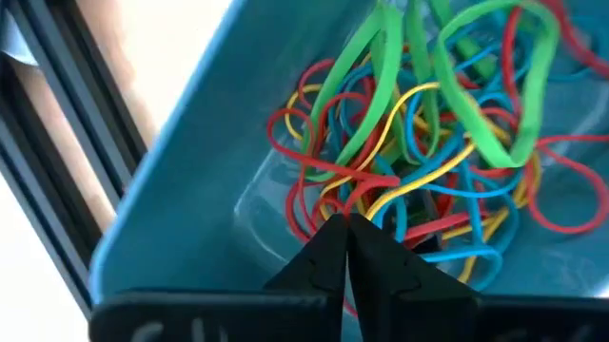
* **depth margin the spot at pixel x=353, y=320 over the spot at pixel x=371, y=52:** 4.5 centimetres.
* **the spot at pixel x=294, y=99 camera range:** 14.0 centimetres.
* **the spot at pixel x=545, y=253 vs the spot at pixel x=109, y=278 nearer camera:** The spot at pixel x=109, y=278.
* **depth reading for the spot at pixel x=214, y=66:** 7.9 centimetres.
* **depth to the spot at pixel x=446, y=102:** 12.2 centimetres.
